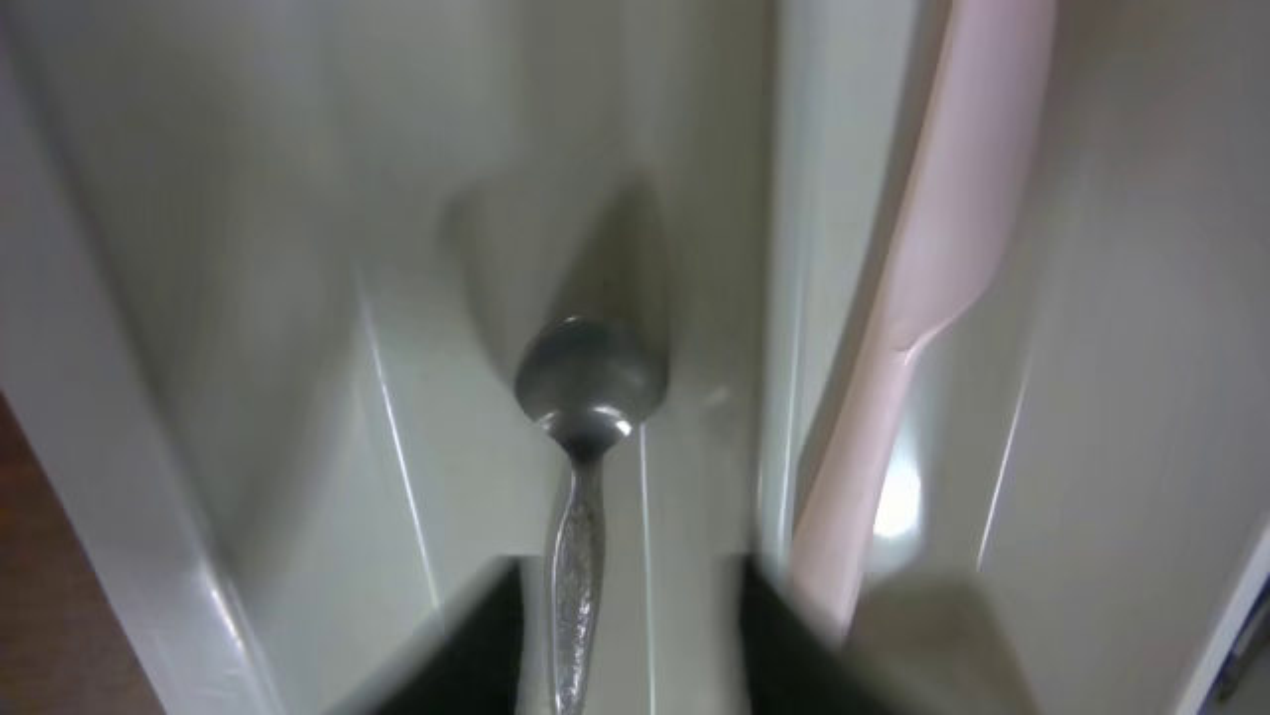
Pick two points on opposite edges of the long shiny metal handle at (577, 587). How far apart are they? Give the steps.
True size ≈ 1.2 cm
Edge pixels: (550, 587), (600, 587)
Apparent size = 600 − 550 = 50 px
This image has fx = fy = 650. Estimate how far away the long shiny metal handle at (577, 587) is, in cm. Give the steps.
Distance from the camera = focal length × true size / apparent size = 650 × 1.2 / 50 = 15.6 cm
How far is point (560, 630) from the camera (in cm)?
15.7
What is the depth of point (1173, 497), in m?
0.111
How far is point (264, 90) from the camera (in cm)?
10.5
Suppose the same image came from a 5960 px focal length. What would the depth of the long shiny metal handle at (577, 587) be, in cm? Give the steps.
Distance from the camera = focal length × true size / apparent size = 5960 × 1.2 / 50 = 143.0 cm
